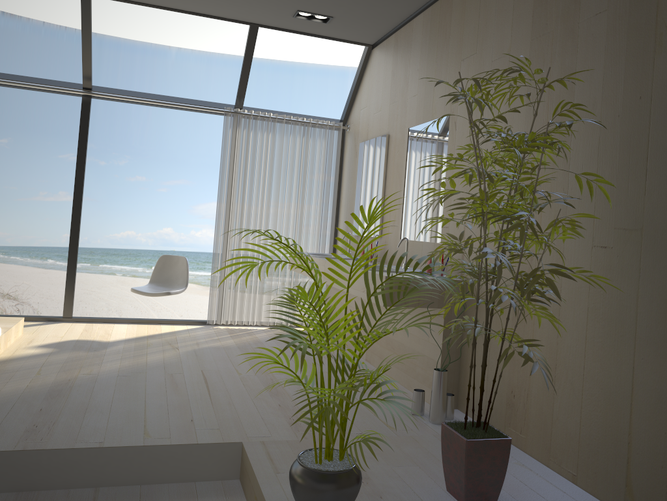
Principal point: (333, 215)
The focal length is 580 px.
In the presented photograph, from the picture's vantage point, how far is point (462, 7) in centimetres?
380

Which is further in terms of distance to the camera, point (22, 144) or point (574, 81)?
point (22, 144)

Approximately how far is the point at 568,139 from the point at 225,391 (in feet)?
7.81

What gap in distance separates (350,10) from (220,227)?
2.30m

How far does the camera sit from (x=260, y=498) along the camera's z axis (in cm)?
222

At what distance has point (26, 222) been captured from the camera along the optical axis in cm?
1403

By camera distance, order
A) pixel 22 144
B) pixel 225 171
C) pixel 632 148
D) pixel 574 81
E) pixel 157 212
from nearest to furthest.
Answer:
pixel 632 148
pixel 574 81
pixel 225 171
pixel 22 144
pixel 157 212

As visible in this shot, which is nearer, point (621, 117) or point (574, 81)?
point (621, 117)

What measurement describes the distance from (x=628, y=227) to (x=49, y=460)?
2595 millimetres

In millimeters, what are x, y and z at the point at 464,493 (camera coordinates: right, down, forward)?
(498, 1057, 2199)

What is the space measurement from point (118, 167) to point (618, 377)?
47.4 feet

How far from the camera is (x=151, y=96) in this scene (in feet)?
17.8

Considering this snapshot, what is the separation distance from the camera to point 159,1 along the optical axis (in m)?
4.69

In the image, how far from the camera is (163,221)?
15303 millimetres

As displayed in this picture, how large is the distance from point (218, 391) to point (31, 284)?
41.4 ft

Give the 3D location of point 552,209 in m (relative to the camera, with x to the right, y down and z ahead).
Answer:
(1.06, -0.03, 2.79)

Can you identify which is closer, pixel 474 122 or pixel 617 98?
pixel 474 122

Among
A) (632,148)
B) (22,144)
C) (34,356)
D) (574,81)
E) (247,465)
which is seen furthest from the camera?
(22,144)

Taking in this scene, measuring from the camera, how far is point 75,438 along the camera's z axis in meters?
2.57

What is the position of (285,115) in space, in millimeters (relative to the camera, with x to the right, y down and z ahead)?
(-469, -986, 5653)

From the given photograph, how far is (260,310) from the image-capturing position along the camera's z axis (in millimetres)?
5601

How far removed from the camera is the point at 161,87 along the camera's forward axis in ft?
50.2

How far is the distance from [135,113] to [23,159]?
2880 millimetres
